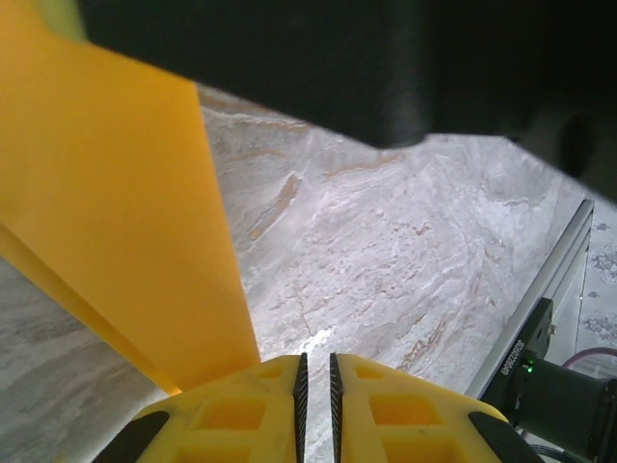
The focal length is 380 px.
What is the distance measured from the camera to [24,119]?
67 millimetres

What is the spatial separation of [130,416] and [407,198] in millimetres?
126

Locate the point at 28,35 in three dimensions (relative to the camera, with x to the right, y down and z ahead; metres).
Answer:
(-0.049, -0.034, 0.065)

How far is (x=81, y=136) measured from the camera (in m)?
0.07

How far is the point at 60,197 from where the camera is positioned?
0.07 meters

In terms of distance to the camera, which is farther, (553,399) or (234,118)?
(553,399)

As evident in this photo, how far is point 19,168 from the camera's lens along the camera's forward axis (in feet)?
0.22

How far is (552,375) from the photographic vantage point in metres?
0.30

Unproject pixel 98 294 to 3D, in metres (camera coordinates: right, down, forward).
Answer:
(-0.046, 0.013, 0.080)

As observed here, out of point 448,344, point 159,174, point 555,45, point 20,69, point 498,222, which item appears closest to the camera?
point 555,45

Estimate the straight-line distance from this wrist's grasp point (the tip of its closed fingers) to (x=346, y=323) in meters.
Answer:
0.06

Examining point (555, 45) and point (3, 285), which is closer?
point (555, 45)

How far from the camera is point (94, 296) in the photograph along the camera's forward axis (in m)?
0.08

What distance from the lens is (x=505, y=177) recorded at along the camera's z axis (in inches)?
9.74

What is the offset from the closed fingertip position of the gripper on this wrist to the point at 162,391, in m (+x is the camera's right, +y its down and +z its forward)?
(-0.039, 0.005, 0.002)

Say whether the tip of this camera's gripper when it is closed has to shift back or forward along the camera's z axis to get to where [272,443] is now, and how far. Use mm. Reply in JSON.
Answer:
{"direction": "back", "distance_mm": 39}

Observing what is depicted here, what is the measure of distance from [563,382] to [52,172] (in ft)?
1.18

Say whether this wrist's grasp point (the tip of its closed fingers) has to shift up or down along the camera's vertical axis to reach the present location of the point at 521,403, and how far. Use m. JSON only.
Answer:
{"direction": "down", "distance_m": 0.106}

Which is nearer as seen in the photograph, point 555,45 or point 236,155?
point 555,45

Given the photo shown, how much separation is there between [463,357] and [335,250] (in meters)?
0.17

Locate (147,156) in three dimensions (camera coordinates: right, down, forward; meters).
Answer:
(-0.037, -0.017, 0.083)

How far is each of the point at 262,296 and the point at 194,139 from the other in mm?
50

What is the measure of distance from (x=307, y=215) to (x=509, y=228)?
20.7cm

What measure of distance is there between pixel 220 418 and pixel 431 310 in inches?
6.06

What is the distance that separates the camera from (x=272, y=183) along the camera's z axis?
10.9 cm

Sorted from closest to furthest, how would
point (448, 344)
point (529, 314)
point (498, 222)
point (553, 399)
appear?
point (448, 344), point (498, 222), point (553, 399), point (529, 314)

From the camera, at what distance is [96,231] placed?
7.9 centimetres
